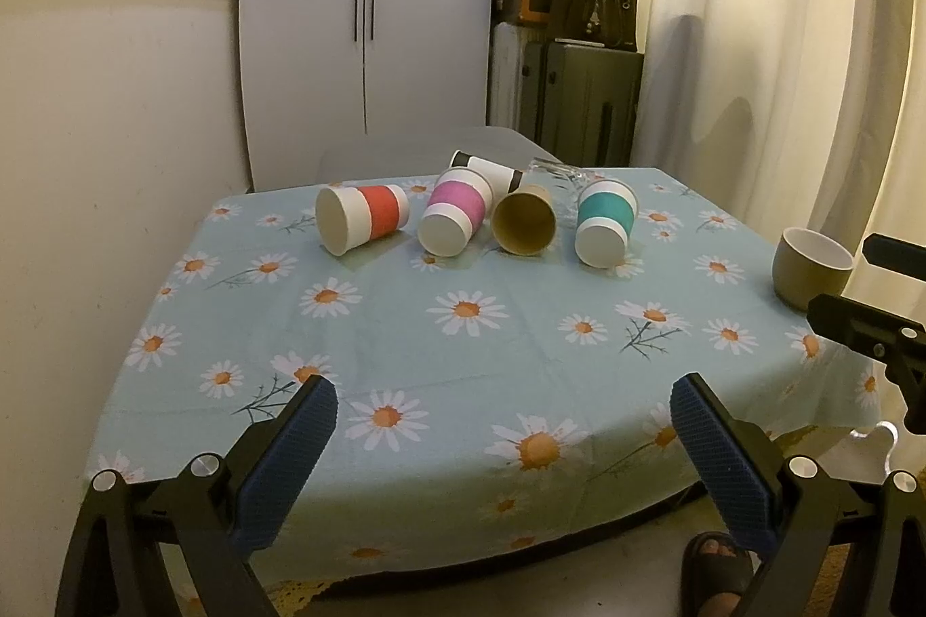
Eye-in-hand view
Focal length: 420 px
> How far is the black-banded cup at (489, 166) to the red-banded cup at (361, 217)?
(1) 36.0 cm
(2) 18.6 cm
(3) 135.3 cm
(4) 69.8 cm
(2) 18.6 cm
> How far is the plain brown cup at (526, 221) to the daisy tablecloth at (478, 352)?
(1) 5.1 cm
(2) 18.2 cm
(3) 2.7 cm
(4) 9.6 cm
(2) 18.2 cm
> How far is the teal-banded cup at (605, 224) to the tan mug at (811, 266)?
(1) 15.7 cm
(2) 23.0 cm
(2) 23.0 cm
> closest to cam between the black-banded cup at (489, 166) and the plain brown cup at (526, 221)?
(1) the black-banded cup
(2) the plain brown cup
(2) the plain brown cup
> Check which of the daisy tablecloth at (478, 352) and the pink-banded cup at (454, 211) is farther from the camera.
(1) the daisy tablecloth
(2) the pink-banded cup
(2) the pink-banded cup
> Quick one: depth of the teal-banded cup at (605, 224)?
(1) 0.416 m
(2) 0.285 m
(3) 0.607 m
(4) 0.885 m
(1) 0.416 m
